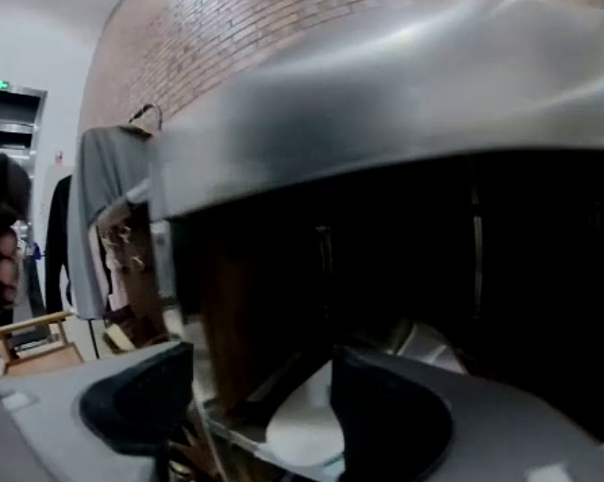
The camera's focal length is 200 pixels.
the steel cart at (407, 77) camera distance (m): 0.069
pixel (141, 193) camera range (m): 0.173
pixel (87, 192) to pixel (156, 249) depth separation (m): 0.188
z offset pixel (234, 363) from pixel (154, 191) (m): 0.034
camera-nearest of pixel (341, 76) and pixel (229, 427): pixel (341, 76)
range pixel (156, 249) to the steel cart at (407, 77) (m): 0.195
